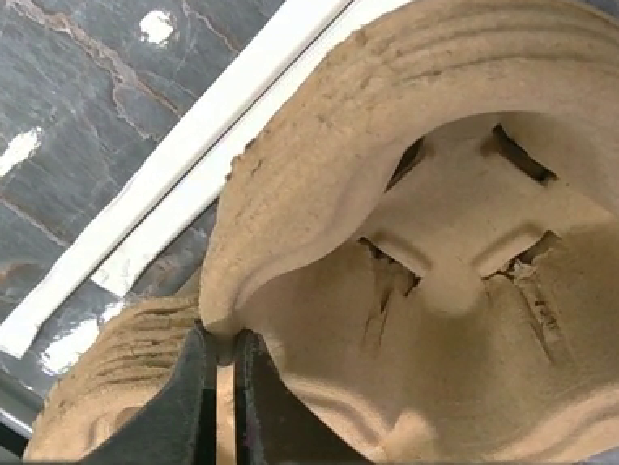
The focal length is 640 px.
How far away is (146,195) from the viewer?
0.674ft

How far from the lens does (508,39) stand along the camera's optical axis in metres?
0.105

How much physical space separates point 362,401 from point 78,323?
0.139m

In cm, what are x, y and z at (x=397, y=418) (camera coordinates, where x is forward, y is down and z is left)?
(16.7, 4.9, -2.3)

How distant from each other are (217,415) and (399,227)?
0.090 m

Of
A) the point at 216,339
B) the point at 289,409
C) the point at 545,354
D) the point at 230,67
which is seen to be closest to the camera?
the point at 289,409

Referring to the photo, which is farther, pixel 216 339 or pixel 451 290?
pixel 451 290

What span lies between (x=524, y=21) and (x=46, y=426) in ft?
0.496

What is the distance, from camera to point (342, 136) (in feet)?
0.354

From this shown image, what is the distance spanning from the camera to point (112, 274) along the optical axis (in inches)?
8.95

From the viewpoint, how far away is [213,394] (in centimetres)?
10.4

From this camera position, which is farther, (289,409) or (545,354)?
(545,354)

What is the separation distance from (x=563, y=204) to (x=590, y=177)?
1.12 inches

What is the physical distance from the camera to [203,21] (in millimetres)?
171

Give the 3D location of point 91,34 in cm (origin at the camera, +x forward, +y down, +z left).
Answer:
(17.4, -5.6, 6.1)

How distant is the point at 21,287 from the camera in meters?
0.239

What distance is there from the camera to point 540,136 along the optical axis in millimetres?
132

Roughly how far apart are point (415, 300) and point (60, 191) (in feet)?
0.400

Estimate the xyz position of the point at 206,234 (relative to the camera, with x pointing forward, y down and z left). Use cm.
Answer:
(21.4, 0.1, 3.5)

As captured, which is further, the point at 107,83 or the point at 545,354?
the point at 107,83

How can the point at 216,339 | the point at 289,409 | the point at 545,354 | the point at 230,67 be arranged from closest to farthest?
the point at 289,409, the point at 216,339, the point at 545,354, the point at 230,67

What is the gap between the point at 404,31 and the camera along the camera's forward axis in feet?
0.372

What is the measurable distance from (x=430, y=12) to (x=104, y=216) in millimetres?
138
